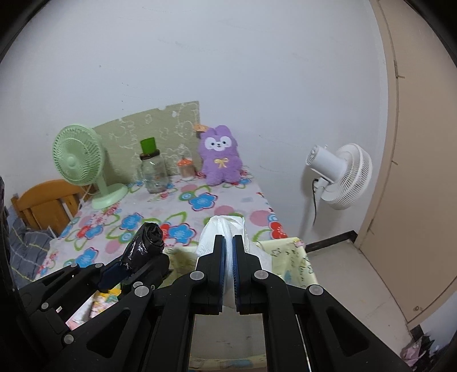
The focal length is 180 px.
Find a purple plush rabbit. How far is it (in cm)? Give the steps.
Position in the image: (222, 164)
Opposite edges: (202, 158), (237, 152)
Span in pixels = sqrt((237 - 202)^2 + (158 - 152)^2) = 36 px
Real span: about 12.5 cm
Distance = focal length * real span / span in pixels = 180 * 12.5 / 36 = 62.5 cm
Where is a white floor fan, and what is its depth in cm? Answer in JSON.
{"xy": [345, 171], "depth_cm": 57.3}
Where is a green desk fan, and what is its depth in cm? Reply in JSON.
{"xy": [84, 154], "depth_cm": 40.1}
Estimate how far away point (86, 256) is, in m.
0.333
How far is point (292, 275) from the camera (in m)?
0.217
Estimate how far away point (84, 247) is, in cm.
36.2
